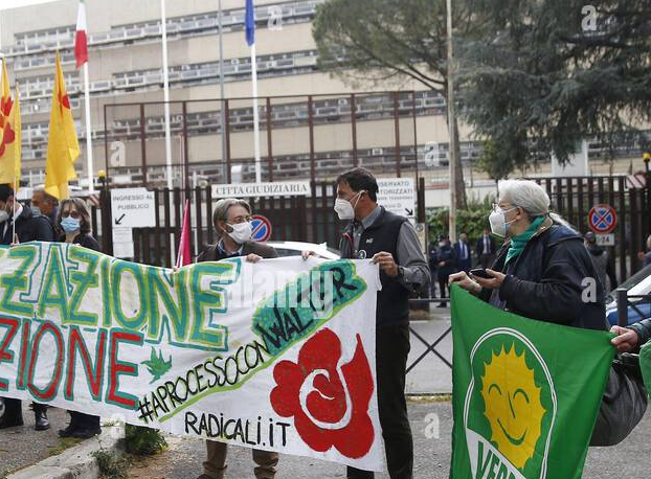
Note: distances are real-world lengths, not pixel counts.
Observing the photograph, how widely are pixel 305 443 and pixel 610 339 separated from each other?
2.21m

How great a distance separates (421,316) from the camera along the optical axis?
19104mm

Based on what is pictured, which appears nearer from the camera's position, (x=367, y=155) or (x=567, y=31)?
(x=567, y=31)

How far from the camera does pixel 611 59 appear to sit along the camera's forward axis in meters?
25.7

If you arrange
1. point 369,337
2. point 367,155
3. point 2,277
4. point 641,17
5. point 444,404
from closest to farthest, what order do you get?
point 369,337 < point 2,277 < point 444,404 < point 641,17 < point 367,155

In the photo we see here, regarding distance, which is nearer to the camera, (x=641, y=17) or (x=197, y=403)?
(x=197, y=403)

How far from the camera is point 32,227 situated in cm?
821

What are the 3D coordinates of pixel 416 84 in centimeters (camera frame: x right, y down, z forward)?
(444, -761, 4708)

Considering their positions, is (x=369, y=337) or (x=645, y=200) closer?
(x=369, y=337)

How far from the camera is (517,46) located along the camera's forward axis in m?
27.0

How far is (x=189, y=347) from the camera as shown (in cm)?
609

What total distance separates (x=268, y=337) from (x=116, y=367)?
1274mm

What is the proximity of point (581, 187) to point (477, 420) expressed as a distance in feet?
46.5

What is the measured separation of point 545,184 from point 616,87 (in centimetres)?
811

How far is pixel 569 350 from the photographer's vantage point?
13.6ft

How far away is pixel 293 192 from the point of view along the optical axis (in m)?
20.6

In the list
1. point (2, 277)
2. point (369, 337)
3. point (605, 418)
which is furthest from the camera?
point (2, 277)

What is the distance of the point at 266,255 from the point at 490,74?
67.3 ft

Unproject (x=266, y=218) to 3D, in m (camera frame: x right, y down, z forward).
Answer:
(-1.22, -0.42, 18.87)

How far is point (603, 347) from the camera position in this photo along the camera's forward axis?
4.03 meters

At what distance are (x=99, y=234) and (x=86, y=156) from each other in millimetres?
42471

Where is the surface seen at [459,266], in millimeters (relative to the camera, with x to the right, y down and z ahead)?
(3514, 732, 24447)

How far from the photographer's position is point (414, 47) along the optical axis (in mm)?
43035
